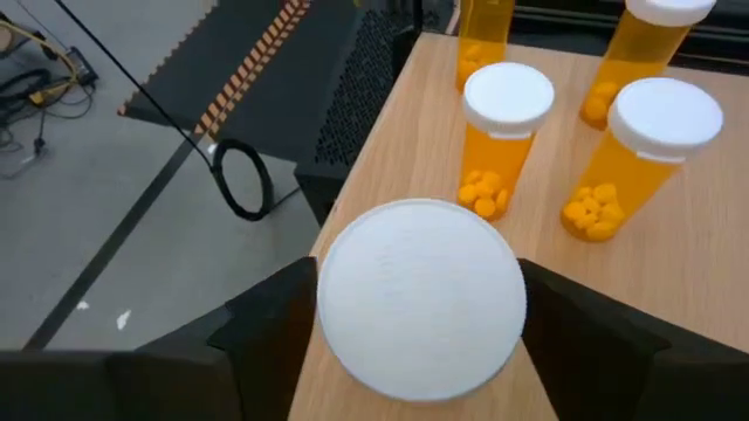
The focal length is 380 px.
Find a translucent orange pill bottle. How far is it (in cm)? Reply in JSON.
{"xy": [657, 21], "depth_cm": 13.2}
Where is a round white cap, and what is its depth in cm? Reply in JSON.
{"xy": [423, 285], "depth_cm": 8.0}
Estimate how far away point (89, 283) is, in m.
1.318
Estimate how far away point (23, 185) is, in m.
1.598
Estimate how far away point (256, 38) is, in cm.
190.3
